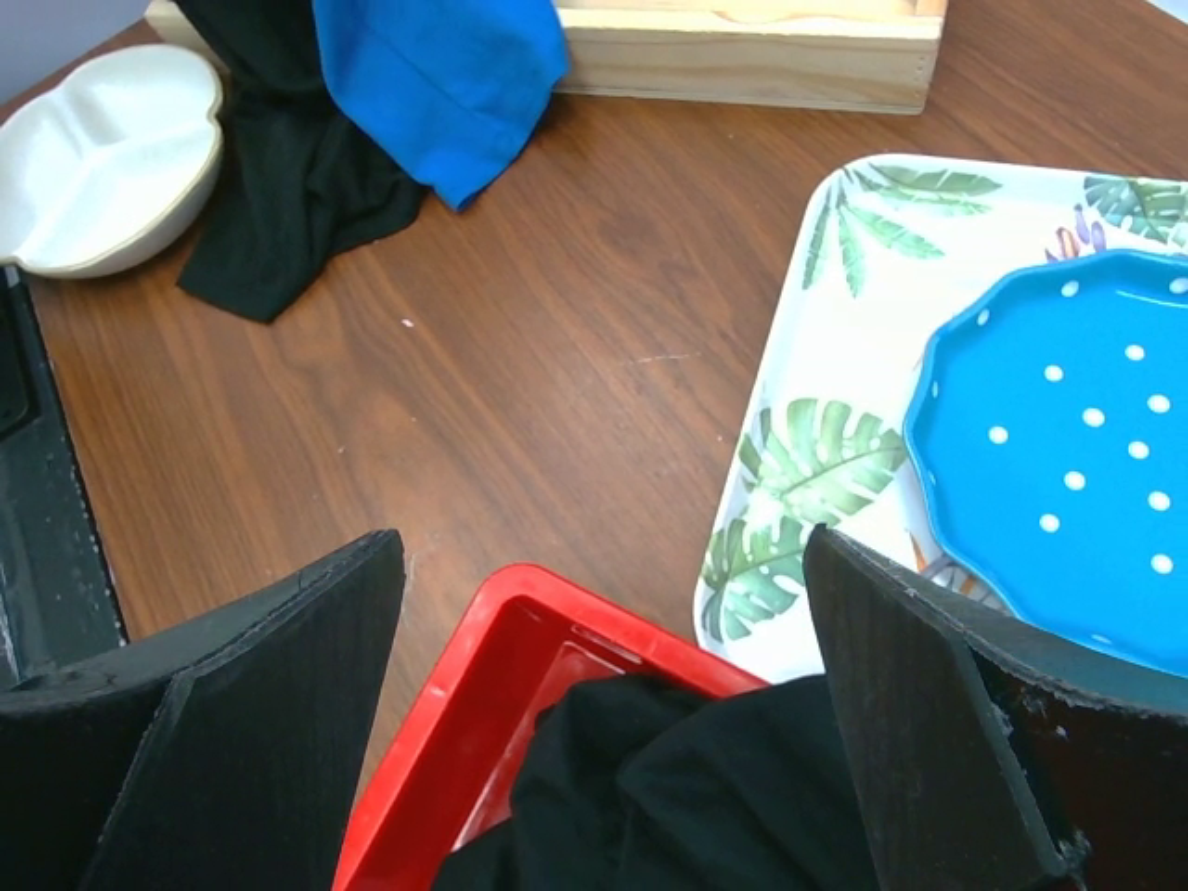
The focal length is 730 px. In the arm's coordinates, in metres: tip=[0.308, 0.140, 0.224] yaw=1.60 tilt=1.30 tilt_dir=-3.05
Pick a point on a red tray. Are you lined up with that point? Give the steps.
Red tray: pixel (533, 635)
Going straight down, the gripper lands at: (677, 648)
Error right in the picture ≈ -0.068 m
Error up in the picture ≈ 0.014 m
Picture right, in the arm's axes = (cos(yaw), sin(yaw)) = (cos(1.60), sin(1.60)) = (-0.029, 1.000)
Picture up, in the arm's axes = (-sin(yaw), cos(yaw)) = (-1.000, -0.029)
Move = error right × picture right + error up × picture up = -0.068 × (-0.029, 1.000) + 0.014 × (-1.000, -0.029) = (-0.012, -0.068) m
Goal = tip + move = (0.308, 0.140) + (-0.012, -0.068) = (0.296, 0.072) m
Distance to move = √((-0.012)² + (-0.068)²) = 0.069 m
Lined up (within 0.02 m)? 0.069 ≥ 0.02, so no
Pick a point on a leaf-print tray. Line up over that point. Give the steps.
Leaf-print tray: pixel (910, 236)
Going straight down, the gripper lands at: (677, 648)
Error right in the picture ≈ 0.128 m
Error up in the picture ≈ 0.226 m
Picture right, in the arm's axes = (cos(yaw), sin(yaw)) = (cos(1.60), sin(1.60)) = (-0.029, 1.000)
Picture up, in the arm's axes = (-sin(yaw), cos(yaw)) = (-1.000, -0.029)
Move = error right × picture right + error up × picture up = 0.128 × (-0.029, 1.000) + 0.226 × (-1.000, -0.029) = (-0.230, 0.121) m
Goal = tip + move = (0.308, 0.140) + (-0.230, 0.121) = (0.078, 0.261) m
Distance to move = √((-0.230)² + 0.121²) = 0.260 m
Already lined up (within 0.02 m)? 0.260 ≥ 0.02, so no
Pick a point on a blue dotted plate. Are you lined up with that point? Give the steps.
Blue dotted plate: pixel (1045, 431)
Going straight down, the gripper lands at: (677, 648)
Error right in the picture ≈ 0.165 m
Error up in the picture ≈ 0.100 m
Picture right, in the arm's axes = (cos(yaw), sin(yaw)) = (cos(1.60), sin(1.60)) = (-0.029, 1.000)
Picture up, in the arm's axes = (-sin(yaw), cos(yaw)) = (-1.000, -0.029)
Move = error right × picture right + error up × picture up = 0.165 × (-0.029, 1.000) + 0.100 × (-1.000, -0.029) = (-0.105, 0.162) m
Goal = tip + move = (0.308, 0.140) + (-0.105, 0.162) = (0.203, 0.302) m
Distance to move = √((-0.105)² + 0.162²) = 0.193 m
Lined up (within 0.02 m)? 0.193 ≥ 0.02, so no
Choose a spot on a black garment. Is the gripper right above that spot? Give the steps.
Black garment: pixel (310, 190)
Going straight down, the gripper lands at: (677, 648)
Error right in the picture ≈ -0.231 m
Error up in the picture ≈ 0.302 m
Picture right, in the arm's axes = (cos(yaw), sin(yaw)) = (cos(1.60), sin(1.60)) = (-0.029, 1.000)
Picture up, in the arm's axes = (-sin(yaw), cos(yaw)) = (-1.000, -0.029)
Move = error right × picture right + error up × picture up = -0.231 × (-0.029, 1.000) + 0.302 × (-1.000, -0.029) = (-0.295, -0.240) m
Goal = tip + move = (0.308, 0.140) + (-0.295, -0.240) = (0.013, -0.100) m
Distance to move = √((-0.295)² + (-0.240)²) = 0.380 m
Lined up (within 0.02 m)? 0.380 ≥ 0.02, so no
